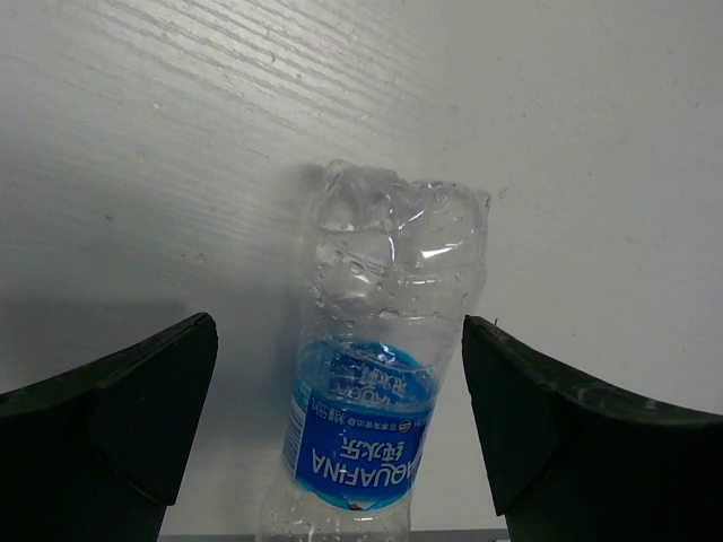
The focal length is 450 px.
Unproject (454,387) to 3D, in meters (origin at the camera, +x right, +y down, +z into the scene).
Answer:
(0.056, 0.062, 0.243)

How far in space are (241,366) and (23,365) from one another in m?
0.08

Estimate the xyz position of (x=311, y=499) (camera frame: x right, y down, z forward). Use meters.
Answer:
(-0.016, 0.086, 0.168)

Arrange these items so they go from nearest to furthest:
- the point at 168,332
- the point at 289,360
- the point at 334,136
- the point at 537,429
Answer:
the point at 537,429 → the point at 168,332 → the point at 334,136 → the point at 289,360

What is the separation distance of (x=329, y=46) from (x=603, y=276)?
0.670 ft

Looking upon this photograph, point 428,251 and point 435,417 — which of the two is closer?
point 428,251

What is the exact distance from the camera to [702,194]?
0.898 feet

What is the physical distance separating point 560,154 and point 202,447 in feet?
0.73

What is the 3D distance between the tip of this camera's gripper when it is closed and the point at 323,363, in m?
0.02

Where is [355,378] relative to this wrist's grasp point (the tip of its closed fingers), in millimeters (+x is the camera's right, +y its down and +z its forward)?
(6, 21, 12)

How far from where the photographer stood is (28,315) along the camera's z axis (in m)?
0.15

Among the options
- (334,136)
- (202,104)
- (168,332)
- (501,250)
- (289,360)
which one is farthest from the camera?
(501,250)

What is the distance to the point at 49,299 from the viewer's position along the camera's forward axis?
0.16 meters

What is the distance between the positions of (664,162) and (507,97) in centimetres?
12.2

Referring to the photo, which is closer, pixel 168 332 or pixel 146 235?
pixel 168 332

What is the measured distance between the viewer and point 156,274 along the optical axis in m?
0.17

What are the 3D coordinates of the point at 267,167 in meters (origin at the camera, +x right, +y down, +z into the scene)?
(-0.033, -0.041, 0.170)

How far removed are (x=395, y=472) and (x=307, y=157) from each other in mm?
124

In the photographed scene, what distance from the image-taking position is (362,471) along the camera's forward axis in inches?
6.25

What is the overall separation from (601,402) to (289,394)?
152 mm

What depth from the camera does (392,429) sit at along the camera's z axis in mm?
158

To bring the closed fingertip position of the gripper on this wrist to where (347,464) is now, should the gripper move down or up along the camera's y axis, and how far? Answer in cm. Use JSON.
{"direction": "down", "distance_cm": 5.1}

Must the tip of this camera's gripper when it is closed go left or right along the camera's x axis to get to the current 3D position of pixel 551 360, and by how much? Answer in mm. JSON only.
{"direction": "right", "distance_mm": 51}

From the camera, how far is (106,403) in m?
0.09

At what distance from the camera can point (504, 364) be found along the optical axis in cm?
10.6

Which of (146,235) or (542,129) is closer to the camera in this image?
(146,235)

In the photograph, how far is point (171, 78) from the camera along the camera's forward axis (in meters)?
0.15
